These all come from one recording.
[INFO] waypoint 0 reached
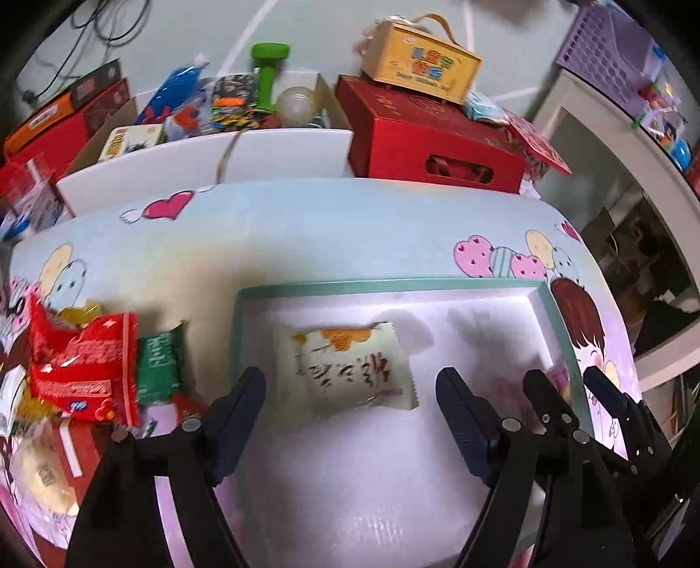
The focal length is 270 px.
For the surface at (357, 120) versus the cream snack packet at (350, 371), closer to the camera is the cream snack packet at (350, 371).
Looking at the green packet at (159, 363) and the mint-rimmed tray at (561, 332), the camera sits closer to the green packet.
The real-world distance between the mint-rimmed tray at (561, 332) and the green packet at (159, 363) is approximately 34.3cm.
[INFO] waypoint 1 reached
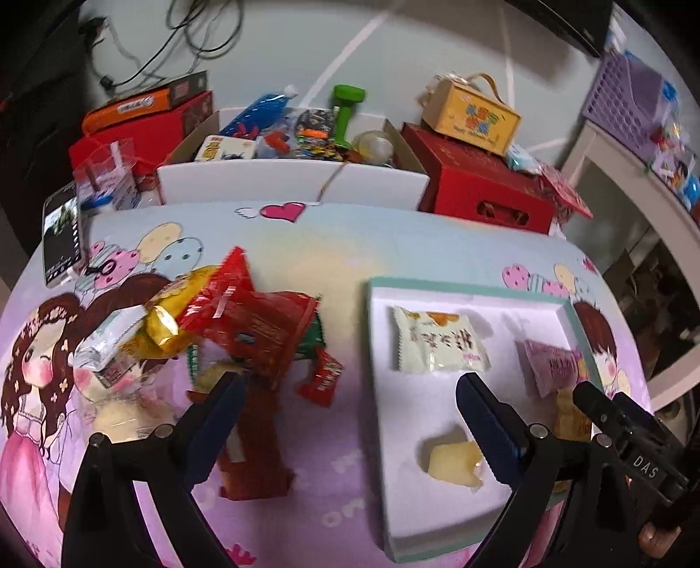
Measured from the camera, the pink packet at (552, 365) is 20.6cm away.
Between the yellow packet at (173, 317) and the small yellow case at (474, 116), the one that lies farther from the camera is the small yellow case.
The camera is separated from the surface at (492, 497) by 15.7cm.
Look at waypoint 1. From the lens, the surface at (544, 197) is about 46.3cm away.
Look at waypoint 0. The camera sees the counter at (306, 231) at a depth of 23.2cm.
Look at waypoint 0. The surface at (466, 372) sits 19.4cm from the camera.
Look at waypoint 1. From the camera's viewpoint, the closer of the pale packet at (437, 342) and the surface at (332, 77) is the pale packet at (437, 342).
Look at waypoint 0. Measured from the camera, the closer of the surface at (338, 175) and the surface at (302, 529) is the surface at (302, 529).
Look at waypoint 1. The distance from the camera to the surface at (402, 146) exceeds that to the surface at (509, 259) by 11.3cm.
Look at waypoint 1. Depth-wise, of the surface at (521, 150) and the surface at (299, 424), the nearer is the surface at (299, 424).
